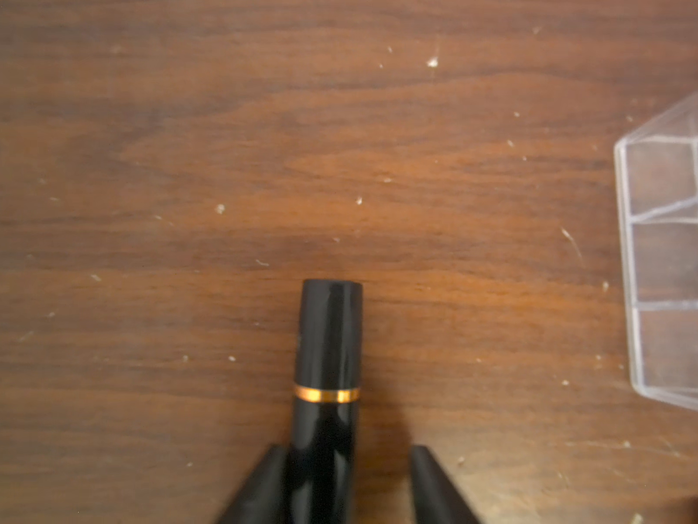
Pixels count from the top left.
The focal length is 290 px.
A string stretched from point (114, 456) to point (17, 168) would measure 9.6 cm.
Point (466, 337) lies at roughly 10.4 cm from the camera.
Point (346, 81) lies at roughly 11.5 cm from the camera.
